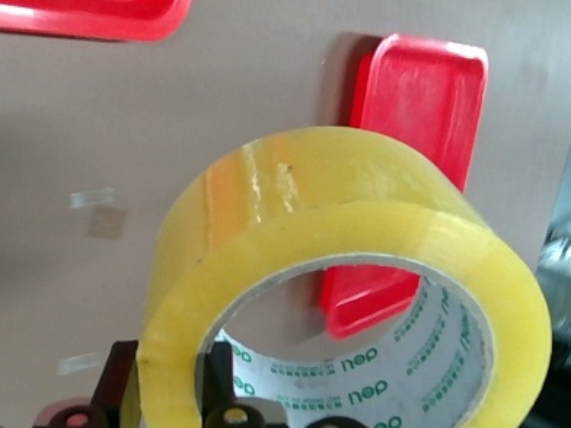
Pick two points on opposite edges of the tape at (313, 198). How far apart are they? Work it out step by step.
Physical span ≈ 10.0 cm
Edge pixels: (148, 299), (544, 305)
Apparent span = √((544 − 148)² + (305 − 299)²) = 396 px
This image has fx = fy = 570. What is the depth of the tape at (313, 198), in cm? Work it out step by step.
Distance = focal length × physical span / apparent span = 570 × 10.0 / 396 = 14.4 cm
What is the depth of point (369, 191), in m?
0.13
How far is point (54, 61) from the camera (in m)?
0.36
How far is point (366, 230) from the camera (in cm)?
13.2
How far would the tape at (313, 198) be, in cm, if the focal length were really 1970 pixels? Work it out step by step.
Distance = focal length × physical span / apparent span = 1970 × 10.0 / 396 = 49.7 cm
